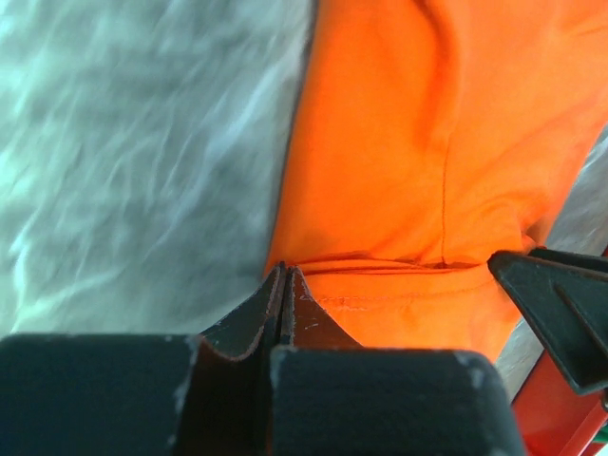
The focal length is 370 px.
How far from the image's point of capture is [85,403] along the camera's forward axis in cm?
3.0

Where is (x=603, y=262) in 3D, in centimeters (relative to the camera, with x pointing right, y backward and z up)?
(17.7, -21.6, -1.9)

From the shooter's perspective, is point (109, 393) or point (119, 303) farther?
point (119, 303)

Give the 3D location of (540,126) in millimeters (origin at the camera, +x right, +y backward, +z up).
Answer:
(127, -197, 55)

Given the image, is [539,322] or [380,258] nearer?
[380,258]

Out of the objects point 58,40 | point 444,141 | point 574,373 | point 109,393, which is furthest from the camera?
point 574,373

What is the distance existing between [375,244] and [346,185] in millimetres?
37

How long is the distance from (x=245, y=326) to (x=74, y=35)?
0.262 ft

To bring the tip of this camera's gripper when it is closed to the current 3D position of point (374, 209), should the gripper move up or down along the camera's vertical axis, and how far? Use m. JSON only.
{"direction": "up", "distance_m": 0.027}

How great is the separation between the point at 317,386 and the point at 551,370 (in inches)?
19.61

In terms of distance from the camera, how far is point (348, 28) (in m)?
0.119

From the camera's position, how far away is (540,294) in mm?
206

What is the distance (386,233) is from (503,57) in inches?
3.64

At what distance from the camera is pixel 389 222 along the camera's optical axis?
0.169 metres

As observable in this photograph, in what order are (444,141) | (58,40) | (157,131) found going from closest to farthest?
1. (58,40)
2. (157,131)
3. (444,141)

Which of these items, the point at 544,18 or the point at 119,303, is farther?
the point at 544,18

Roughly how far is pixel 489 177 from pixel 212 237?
0.478 feet

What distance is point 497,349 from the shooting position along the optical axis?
28.7cm

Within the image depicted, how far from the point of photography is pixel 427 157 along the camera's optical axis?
0.164m

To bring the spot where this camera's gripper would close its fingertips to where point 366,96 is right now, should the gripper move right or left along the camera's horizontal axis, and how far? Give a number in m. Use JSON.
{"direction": "right", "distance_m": 0.029}

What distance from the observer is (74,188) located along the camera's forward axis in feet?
0.335

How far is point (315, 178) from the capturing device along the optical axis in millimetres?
138

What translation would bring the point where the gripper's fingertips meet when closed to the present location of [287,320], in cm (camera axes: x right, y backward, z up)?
(0.2, 5.7, -0.5)

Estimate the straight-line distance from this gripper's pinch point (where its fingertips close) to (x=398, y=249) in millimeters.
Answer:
60

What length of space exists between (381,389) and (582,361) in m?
0.220

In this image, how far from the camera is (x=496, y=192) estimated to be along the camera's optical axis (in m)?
0.200

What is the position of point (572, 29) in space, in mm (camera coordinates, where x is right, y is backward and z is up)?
(130, -177, 96)
